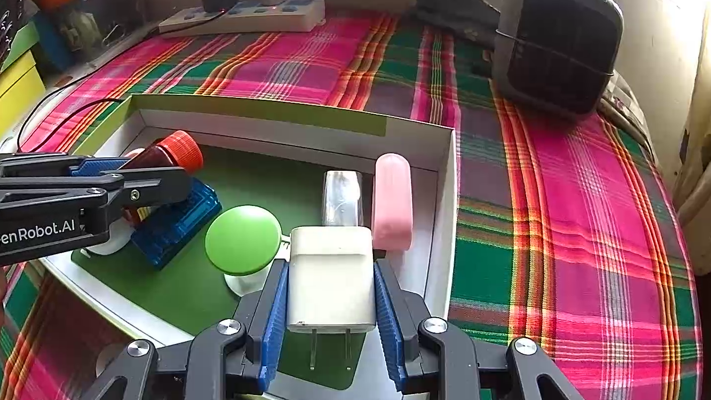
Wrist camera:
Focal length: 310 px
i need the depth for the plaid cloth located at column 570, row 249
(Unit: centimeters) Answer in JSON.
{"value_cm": 14.1}
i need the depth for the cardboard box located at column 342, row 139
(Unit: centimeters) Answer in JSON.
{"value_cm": 17.9}
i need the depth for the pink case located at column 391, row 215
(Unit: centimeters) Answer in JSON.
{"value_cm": 13.5}
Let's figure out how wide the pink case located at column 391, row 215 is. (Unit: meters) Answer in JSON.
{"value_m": 0.018}
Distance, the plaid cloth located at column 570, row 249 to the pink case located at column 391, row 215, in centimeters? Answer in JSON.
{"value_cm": 12.3}
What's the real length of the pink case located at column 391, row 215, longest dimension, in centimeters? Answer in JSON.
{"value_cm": 4.8}
